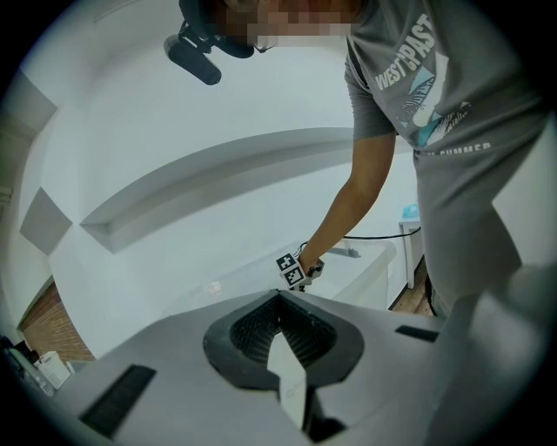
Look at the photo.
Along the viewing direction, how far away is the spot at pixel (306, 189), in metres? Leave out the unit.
0.643

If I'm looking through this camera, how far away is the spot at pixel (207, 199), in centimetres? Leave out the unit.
51.4

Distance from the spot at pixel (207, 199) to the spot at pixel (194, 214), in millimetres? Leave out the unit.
87

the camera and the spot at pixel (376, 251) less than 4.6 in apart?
no

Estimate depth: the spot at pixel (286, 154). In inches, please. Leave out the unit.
24.4

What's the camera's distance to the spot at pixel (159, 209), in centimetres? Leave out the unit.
45.2

